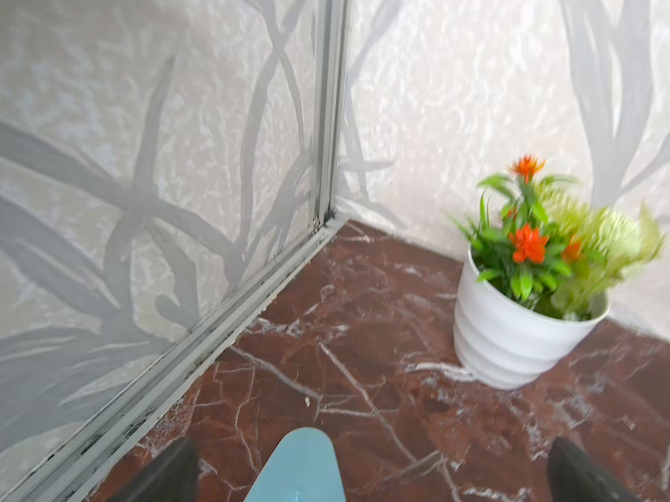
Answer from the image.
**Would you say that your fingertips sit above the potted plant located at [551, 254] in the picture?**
No.

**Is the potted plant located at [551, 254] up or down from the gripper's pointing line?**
Down.

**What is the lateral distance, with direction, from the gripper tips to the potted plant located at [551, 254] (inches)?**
Right by 5.4 in.

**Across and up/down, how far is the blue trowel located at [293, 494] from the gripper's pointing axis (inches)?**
Left by 2.2 in; down by 5.9 in.

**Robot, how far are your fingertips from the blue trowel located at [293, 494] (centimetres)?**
17.9 cm.

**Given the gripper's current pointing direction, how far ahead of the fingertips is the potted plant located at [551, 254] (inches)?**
7.2 in.

